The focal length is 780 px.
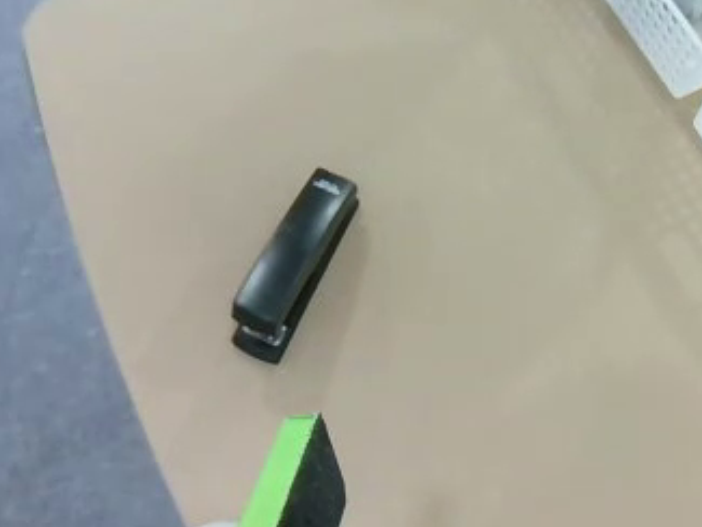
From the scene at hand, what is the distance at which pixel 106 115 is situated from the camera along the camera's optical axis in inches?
21.03

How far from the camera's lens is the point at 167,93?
1.775 feet

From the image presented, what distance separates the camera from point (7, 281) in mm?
1452

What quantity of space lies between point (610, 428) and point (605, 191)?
0.165 m

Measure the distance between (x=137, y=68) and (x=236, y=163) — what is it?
0.364 ft

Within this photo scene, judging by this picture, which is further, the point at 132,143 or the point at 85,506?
the point at 85,506

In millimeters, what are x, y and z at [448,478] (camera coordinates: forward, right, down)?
(460, 56, 130)

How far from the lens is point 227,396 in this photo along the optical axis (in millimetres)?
475

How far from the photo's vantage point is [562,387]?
47.8cm

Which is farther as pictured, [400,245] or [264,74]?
[264,74]

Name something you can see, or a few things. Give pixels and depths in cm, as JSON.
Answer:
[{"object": "stapler", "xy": [297, 264], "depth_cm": 44.6}]

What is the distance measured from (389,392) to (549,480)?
113 millimetres

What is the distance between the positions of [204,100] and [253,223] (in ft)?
0.330

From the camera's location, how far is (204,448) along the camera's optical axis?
46.4cm

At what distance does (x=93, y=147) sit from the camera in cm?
52.7

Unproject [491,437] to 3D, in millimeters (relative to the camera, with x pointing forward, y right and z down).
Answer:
(468, 84, 108)

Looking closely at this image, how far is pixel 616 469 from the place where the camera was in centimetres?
46.1

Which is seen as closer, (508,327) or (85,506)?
(508,327)
